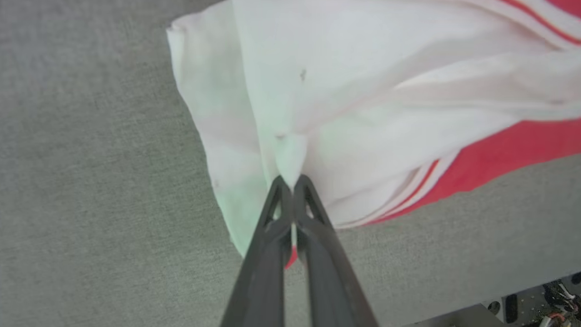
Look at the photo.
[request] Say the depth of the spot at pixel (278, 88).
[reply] 11.7 centimetres
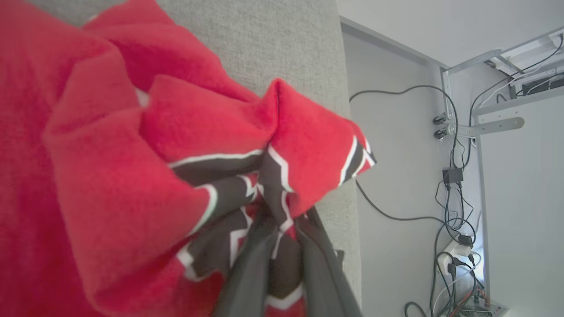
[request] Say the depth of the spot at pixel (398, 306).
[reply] 61.1 centimetres
